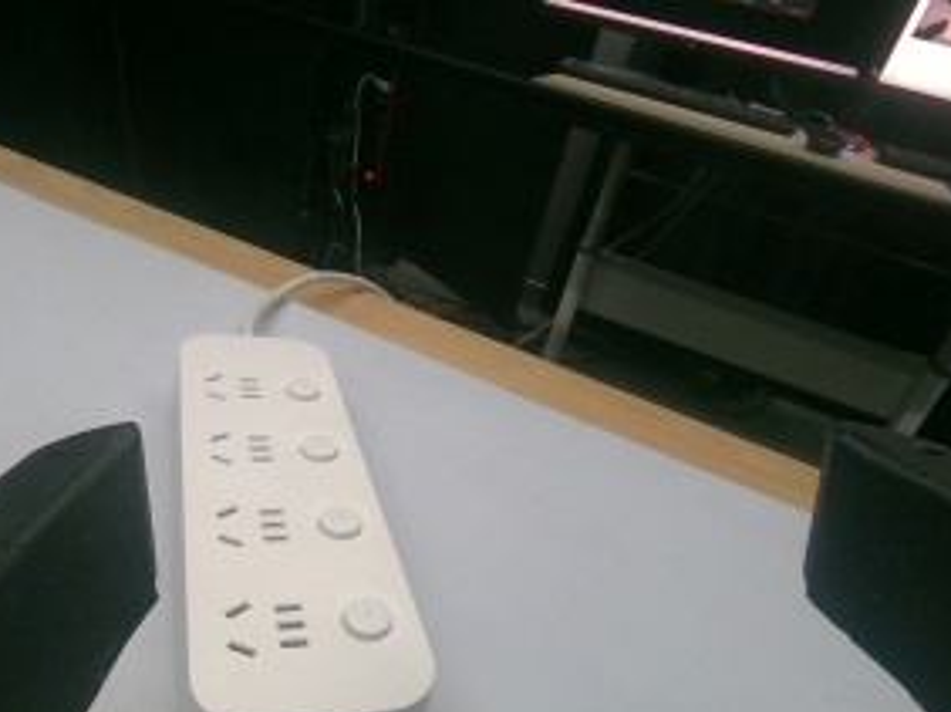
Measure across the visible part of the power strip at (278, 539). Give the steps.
Real span ≈ 6.6 cm
Edges: (183, 539), (392, 539)
Span in the image = 392 - 183 = 209 px
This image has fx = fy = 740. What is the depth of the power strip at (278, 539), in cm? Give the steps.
Distance from the camera = focal length × real span / span in the image = 740 × 6.6 / 209 = 23.4 cm
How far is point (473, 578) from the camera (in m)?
0.285
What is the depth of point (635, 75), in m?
1.408
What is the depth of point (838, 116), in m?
1.394
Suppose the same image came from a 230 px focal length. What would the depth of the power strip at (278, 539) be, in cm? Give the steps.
Distance from the camera = focal length × real span / span in the image = 230 × 6.6 / 209 = 7.3 cm
